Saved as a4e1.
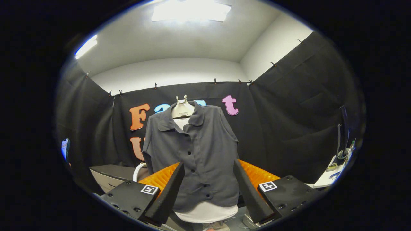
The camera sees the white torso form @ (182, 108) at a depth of 56.6 cm.
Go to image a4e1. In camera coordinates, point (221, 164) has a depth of 44.3 cm.
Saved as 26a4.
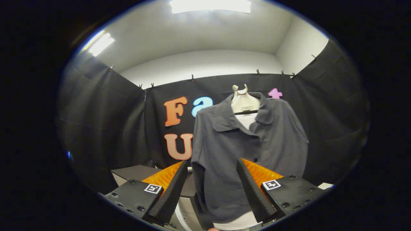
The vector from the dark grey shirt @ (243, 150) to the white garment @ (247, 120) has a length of 12.9 cm.
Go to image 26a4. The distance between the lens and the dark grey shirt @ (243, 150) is 33.3 cm.
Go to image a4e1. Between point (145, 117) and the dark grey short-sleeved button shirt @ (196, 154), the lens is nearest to the dark grey short-sleeved button shirt @ (196, 154).
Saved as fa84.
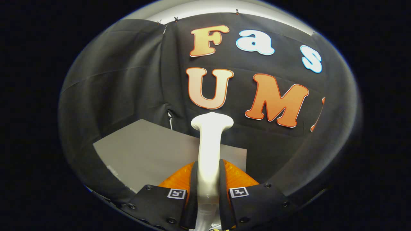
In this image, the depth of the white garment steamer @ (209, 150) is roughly 13.8 cm.
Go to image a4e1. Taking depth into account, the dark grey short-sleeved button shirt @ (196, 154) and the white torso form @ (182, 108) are 28.5 cm apart.
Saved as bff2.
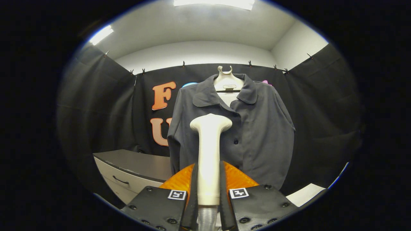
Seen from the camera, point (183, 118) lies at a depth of 34.6 cm.
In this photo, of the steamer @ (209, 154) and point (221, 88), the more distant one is point (221, 88).
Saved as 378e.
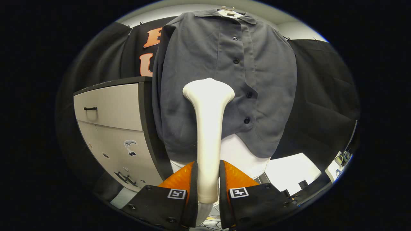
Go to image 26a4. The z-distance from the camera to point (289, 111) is 35.6 cm.
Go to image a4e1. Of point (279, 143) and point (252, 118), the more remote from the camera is point (252, 118).
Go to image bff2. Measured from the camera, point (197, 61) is 135.6 cm away.
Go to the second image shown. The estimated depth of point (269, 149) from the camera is 32.1 cm.
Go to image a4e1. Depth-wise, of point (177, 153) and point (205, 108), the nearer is point (177, 153).
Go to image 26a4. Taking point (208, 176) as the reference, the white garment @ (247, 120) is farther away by 8.5 cm.
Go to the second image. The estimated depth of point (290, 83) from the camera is 108.0 cm.
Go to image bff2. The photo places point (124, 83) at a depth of 87.2 cm.
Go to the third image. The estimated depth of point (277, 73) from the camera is 44.8 cm.
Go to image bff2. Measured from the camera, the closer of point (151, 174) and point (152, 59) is point (151, 174).
